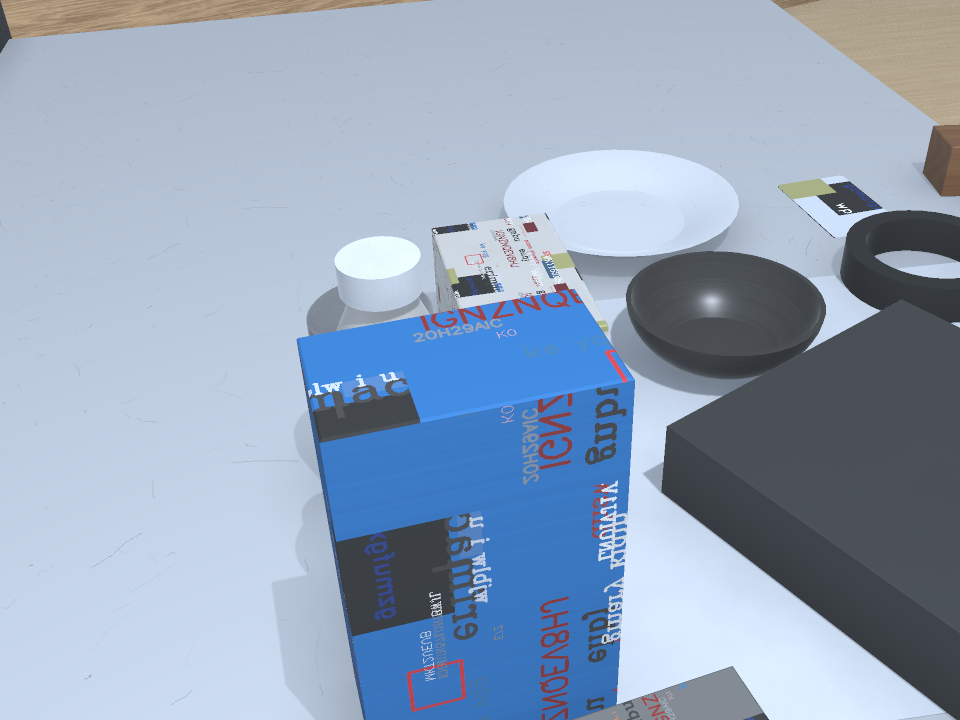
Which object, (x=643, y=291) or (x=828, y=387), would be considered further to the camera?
(x=643, y=291)

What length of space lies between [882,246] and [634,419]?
24.9 cm

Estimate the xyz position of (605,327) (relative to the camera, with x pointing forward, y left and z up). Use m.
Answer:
(0.530, -0.064, 0.017)

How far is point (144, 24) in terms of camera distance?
8.386ft

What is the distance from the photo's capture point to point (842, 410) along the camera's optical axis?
0.496 m

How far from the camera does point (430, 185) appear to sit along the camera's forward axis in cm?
81.0

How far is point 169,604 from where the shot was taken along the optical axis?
1.550ft

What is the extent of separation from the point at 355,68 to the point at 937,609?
0.797 m

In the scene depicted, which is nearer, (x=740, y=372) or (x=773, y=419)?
(x=773, y=419)

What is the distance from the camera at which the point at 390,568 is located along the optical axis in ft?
1.072

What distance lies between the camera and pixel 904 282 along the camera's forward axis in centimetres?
62.3

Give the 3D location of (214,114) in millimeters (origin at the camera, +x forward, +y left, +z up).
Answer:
(947, 241, 223)

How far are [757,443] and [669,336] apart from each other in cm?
15.3

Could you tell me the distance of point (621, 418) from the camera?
317 mm

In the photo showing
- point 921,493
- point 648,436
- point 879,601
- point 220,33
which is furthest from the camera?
point 220,33

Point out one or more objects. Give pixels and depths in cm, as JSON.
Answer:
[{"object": "bowl", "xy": [724, 313], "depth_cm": 63.7}, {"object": "box", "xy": [477, 507], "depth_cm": 32.2}]

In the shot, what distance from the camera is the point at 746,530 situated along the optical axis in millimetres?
472

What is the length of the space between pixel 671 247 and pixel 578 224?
81 mm
